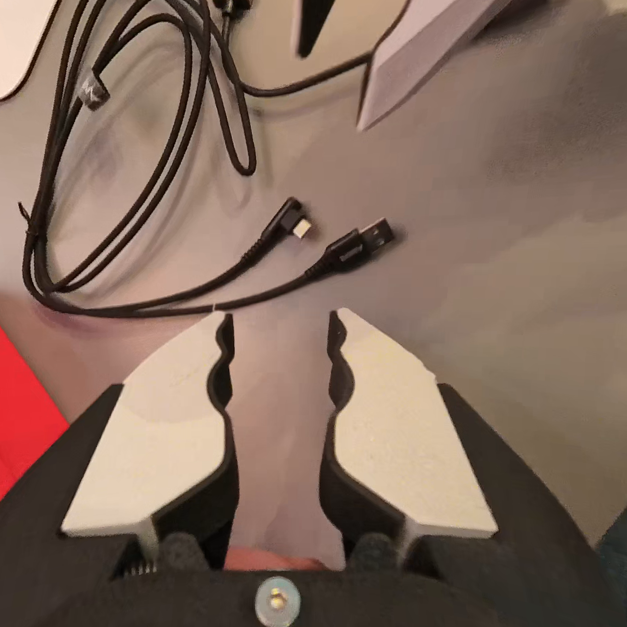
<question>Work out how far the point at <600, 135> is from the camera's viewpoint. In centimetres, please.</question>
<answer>17</answer>
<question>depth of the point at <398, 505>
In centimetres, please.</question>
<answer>6</answer>
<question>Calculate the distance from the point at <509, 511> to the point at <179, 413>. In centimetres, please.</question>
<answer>7</answer>
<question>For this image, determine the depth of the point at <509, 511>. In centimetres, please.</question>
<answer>6</answer>
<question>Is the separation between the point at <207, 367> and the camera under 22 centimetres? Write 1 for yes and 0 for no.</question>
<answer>1</answer>
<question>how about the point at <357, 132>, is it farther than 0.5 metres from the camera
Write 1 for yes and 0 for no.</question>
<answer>0</answer>
